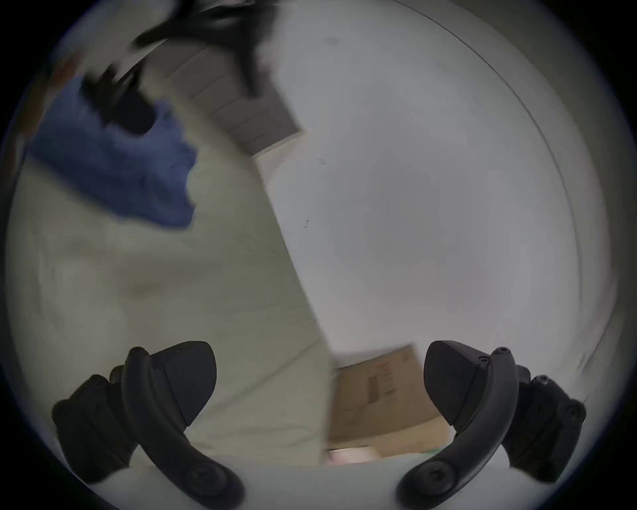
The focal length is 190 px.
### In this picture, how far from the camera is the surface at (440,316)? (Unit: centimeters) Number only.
94.3

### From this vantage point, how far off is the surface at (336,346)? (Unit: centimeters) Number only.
108.0

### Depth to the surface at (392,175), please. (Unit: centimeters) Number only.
98.7

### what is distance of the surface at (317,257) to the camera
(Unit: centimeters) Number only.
108.7

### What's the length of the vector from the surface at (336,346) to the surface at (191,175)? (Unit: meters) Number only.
1.136

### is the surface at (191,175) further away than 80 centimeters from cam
nope

